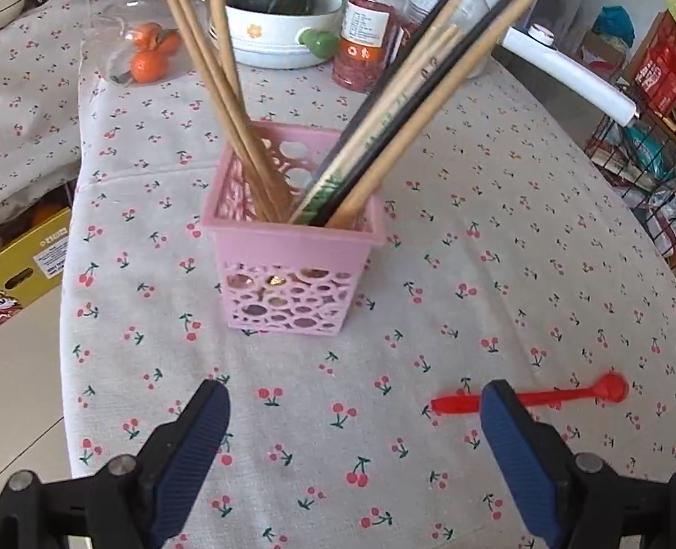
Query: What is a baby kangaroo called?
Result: A joey
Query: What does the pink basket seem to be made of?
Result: Molded plastic
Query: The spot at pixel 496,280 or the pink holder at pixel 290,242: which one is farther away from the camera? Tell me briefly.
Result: That would be the spot at pixel 496,280.
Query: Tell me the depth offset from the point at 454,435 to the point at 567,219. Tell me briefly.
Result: The point at 567,219 sits 13.6 centimetres further back.
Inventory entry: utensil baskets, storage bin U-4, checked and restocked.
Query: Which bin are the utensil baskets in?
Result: The utensil baskets are in storage bin U-4.
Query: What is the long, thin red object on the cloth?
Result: It looks like a small red plastic spoon.
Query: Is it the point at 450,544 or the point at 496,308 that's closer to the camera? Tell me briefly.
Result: The point at 450,544 is closest.
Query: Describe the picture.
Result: A gripper reaches over a table with a cherry-print cloth, where a pink basket holds chopsticks near a red utensil, with a bowl, jars and orange fruit behind.
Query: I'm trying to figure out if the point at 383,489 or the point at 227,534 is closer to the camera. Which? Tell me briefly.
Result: The point at 227,534 is closer.
